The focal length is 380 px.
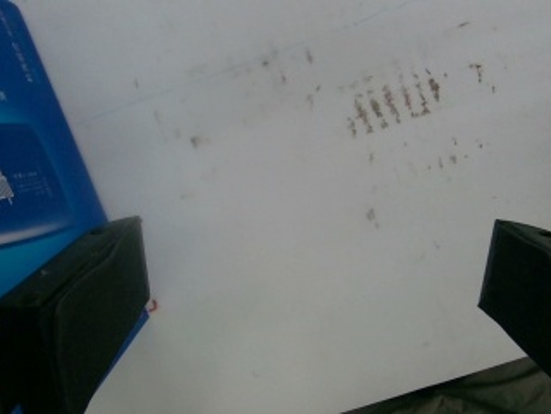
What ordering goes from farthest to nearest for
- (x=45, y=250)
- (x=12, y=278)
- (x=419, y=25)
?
(x=419, y=25), (x=45, y=250), (x=12, y=278)

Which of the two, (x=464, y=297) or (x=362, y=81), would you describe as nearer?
(x=362, y=81)

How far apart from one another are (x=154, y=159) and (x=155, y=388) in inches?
7.65

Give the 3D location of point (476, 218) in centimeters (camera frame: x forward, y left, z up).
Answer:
(29.3, -15.8, -0.9)

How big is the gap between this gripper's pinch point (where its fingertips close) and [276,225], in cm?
17.8

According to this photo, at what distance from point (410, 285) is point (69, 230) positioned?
253 millimetres

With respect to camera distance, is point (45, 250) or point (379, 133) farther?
point (379, 133)

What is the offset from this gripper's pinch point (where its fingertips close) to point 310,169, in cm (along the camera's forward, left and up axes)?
(17.0, -1.7, 3.6)

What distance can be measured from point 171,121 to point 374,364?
257mm

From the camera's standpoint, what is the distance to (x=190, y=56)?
267mm

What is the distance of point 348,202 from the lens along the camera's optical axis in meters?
0.289

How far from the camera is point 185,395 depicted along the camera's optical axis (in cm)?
31.8

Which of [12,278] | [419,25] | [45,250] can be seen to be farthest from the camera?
[419,25]

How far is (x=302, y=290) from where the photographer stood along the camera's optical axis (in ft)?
0.991

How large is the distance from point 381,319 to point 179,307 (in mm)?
166

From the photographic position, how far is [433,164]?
0.284 meters

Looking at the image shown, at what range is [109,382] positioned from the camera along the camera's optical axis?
31.4 centimetres

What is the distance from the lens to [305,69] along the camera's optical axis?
27.0 cm

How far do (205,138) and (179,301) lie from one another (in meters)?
0.131

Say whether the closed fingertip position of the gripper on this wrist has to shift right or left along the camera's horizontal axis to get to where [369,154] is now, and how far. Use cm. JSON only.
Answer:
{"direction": "right", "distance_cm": 6.1}

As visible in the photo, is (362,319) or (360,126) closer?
(360,126)

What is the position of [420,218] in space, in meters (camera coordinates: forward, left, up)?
(0.292, -0.114, -0.009)

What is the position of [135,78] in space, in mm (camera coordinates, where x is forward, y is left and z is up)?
(269, 101, 93)

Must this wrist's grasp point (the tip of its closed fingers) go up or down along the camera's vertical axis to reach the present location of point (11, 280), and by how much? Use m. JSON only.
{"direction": "down", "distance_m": 0.027}

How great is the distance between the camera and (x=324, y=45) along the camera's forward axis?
0.875 ft

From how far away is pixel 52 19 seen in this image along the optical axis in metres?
0.261

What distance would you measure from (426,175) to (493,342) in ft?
0.517
